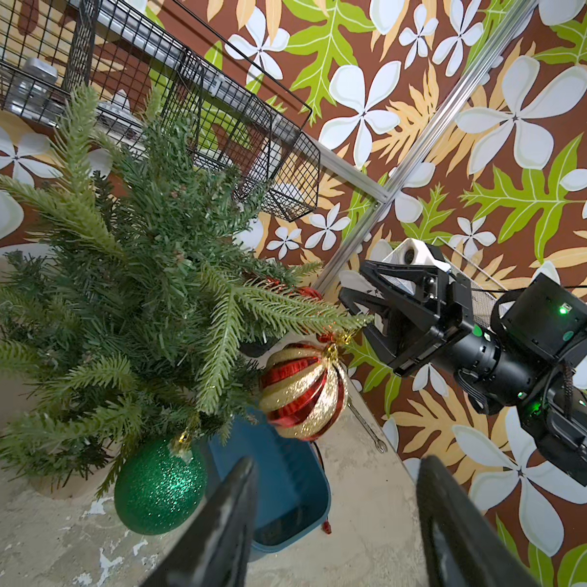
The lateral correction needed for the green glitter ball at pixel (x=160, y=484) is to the left.
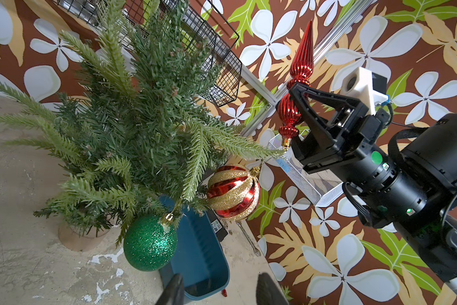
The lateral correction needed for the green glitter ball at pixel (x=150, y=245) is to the left.
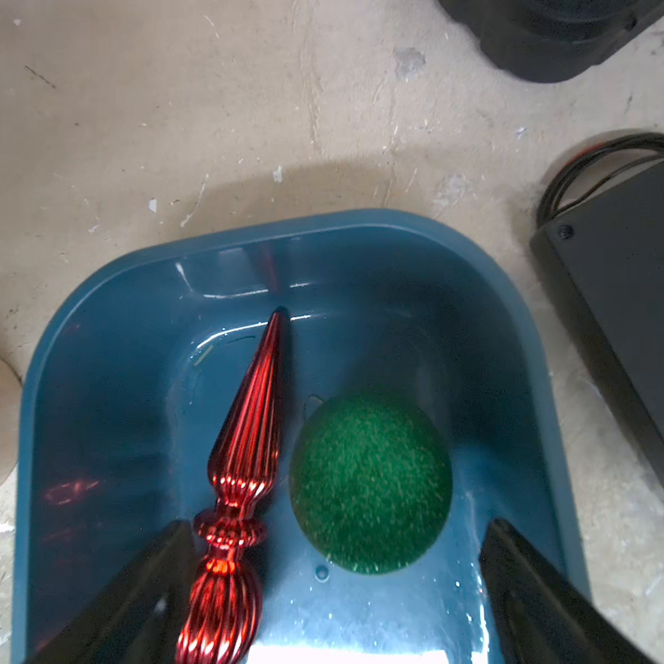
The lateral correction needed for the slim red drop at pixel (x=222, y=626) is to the left.
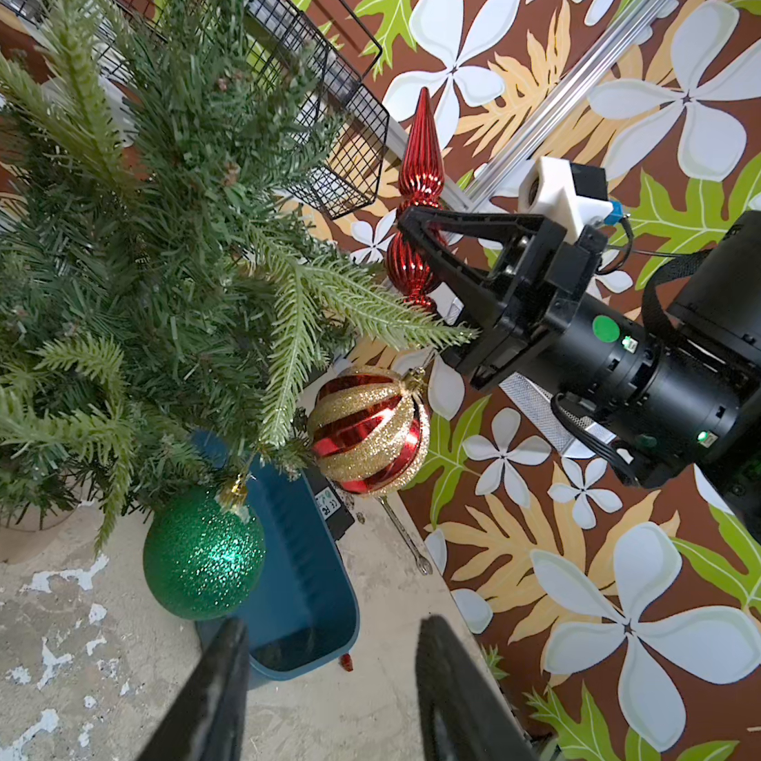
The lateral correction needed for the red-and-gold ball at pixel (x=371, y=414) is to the right.
